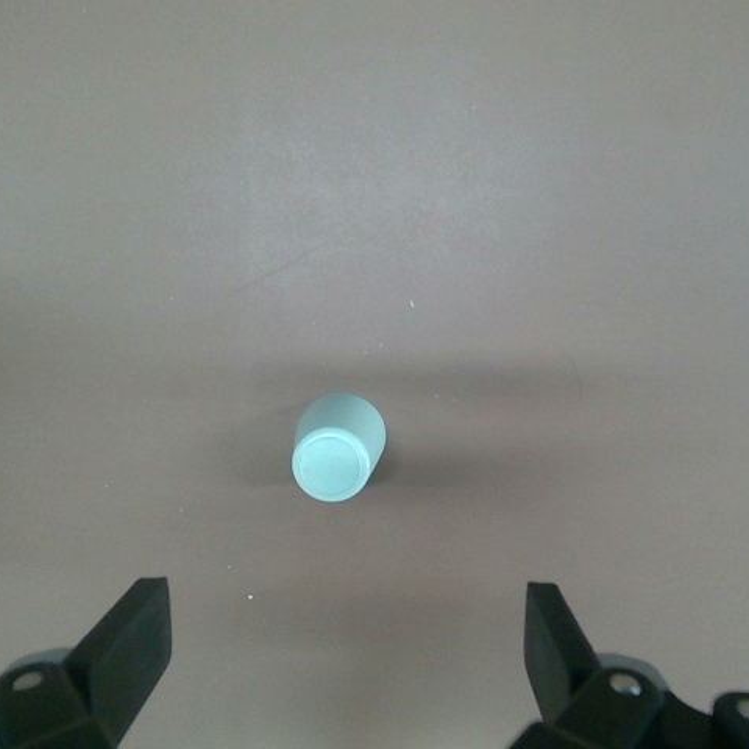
tool tip to the light blue cup near (339, 429) along axis: 268 millimetres
the light blue cup near (339, 429) L/R: left
